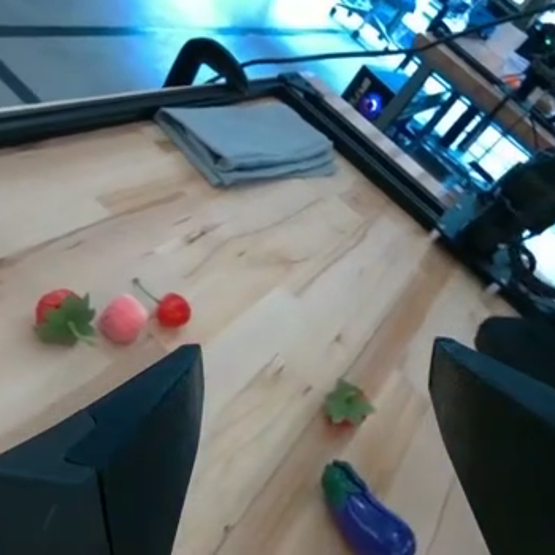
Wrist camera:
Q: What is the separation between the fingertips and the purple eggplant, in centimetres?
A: 26.2 cm
